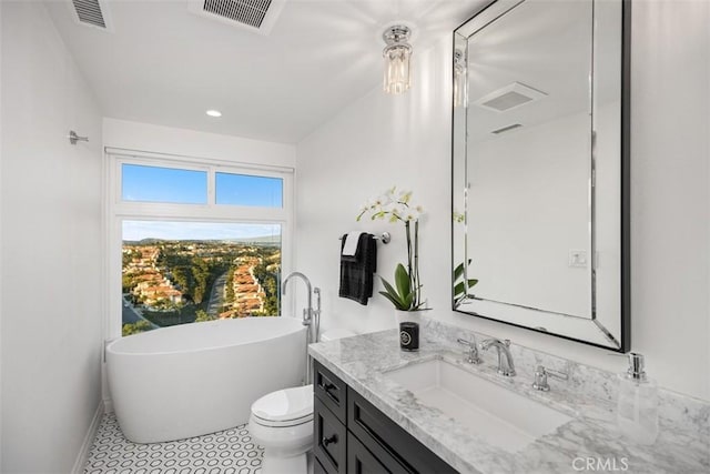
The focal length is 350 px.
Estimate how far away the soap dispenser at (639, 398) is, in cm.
85.6
